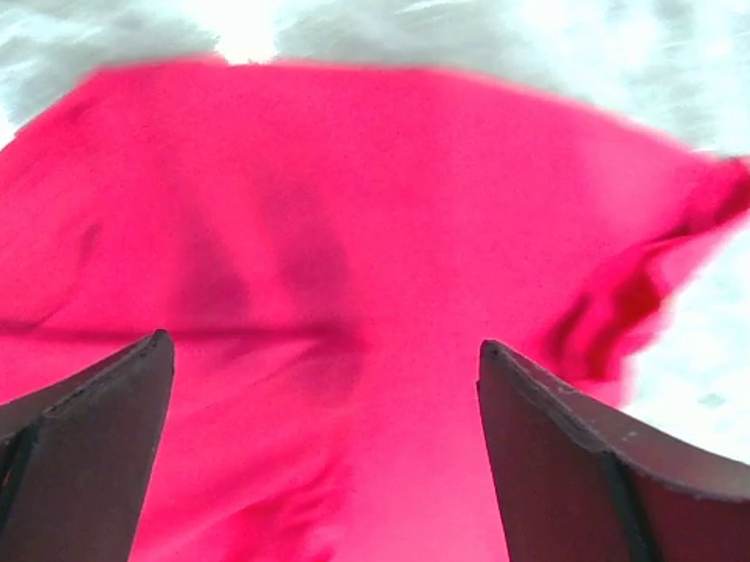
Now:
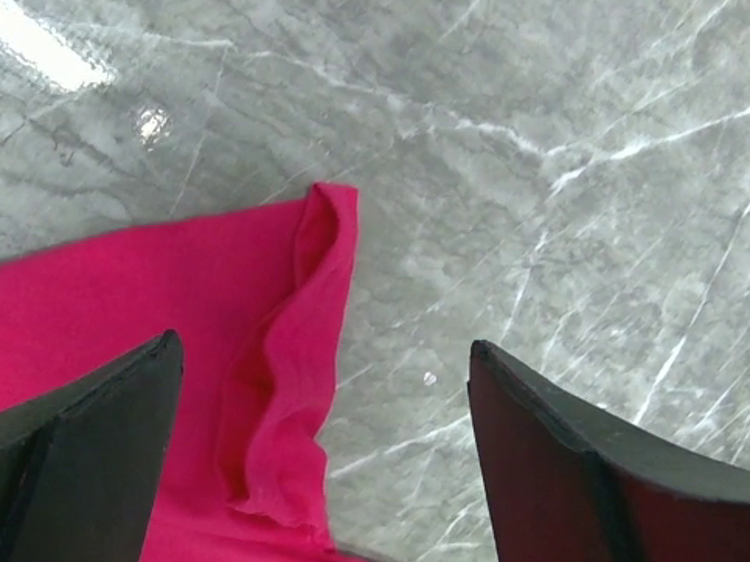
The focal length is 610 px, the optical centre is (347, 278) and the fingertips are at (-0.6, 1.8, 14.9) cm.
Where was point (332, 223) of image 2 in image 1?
[747, 196]
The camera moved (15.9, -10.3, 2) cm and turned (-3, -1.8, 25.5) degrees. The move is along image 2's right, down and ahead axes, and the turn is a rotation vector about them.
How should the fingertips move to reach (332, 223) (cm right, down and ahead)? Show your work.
Match in image 1: (747, 196)
Lens distortion: small
With the camera's turn undone = (747, 196) rotated by (3, 1.8, -25.5) degrees = (696, -13)
Parallax in x = 696 - 332 = 364 px
Pixels from centre = 696 - 347 = 349 px
Depth = (focal length · move right - pixels from centre · move ahead) / parallax = (610 · 15.9 - 349 · 2) / 364 = (9699 - 698) / 364 = 9001 / 364 = 24.7 cm
Right of the camera = (x - centre x) · depth / focal length = (332 - 347) · 24.7 / 610 = -0.6 cm
Down from the camera = (y - centre y) · depth / focal length = (223 - 278) · 24.7 / 610 = -2.2 cm
Offset = (right, down, depth) - fingertips = (-0.6, -2.2, 24.7) - (-0.6, 1.8, 14.9) = (0.0, -4.0, 9.8) cm
Would closing now pinch that exact spot? no
